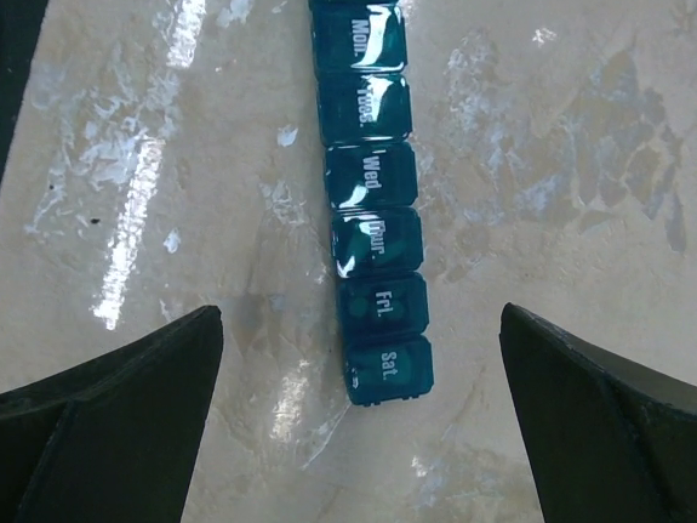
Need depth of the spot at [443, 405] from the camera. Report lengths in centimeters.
24.6

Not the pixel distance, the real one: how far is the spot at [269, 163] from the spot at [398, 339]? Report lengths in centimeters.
9.9

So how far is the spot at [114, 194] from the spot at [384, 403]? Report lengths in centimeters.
15.9

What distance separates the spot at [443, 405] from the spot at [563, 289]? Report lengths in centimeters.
9.0

